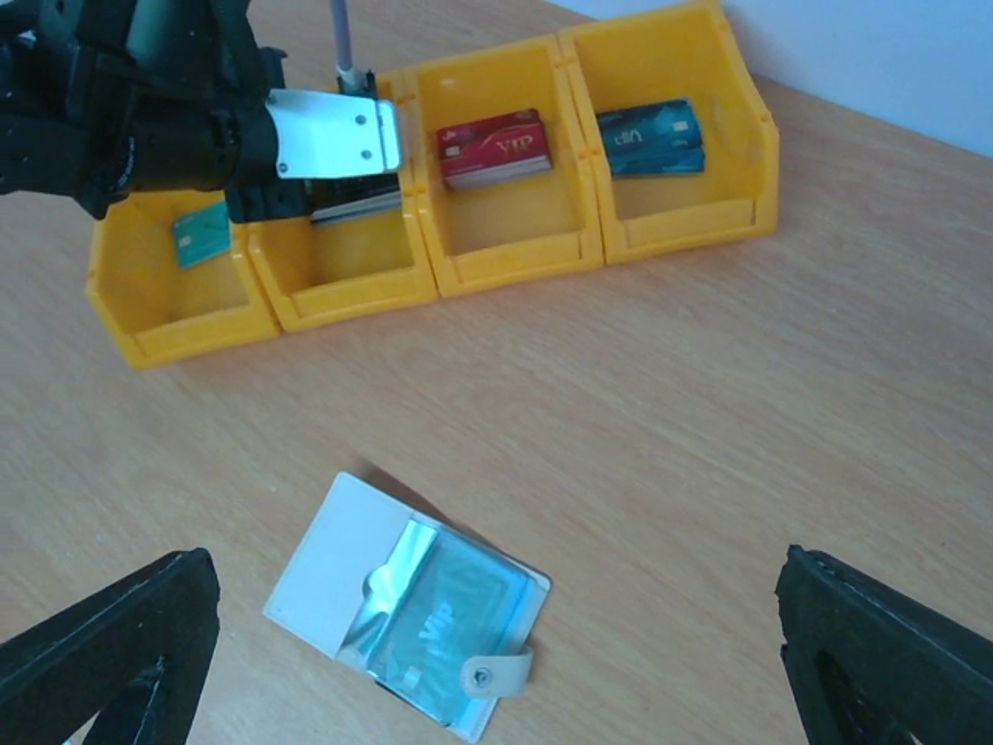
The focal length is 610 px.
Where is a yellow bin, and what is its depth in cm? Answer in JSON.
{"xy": [671, 53], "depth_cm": 46.9}
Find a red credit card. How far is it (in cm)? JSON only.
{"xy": [505, 140], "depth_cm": 49.9}
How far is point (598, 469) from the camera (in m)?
0.40
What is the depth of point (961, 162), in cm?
44.7
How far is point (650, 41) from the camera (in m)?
0.46
